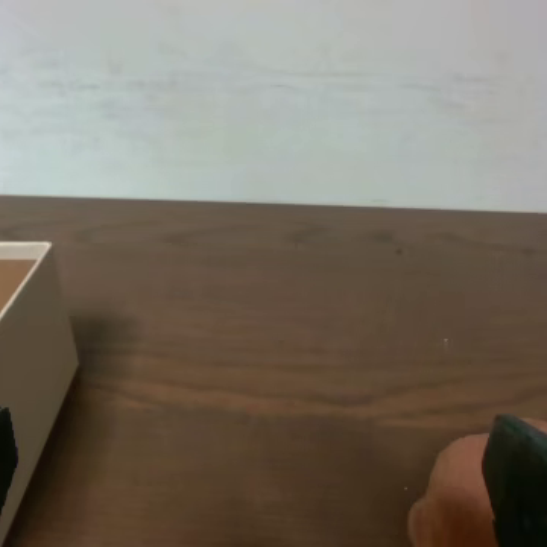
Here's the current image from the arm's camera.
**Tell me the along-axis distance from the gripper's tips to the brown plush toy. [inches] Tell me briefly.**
Close to 3.3in.

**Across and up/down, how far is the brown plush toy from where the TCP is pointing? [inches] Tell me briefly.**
Roughly 3.5in right and 4.9in down.

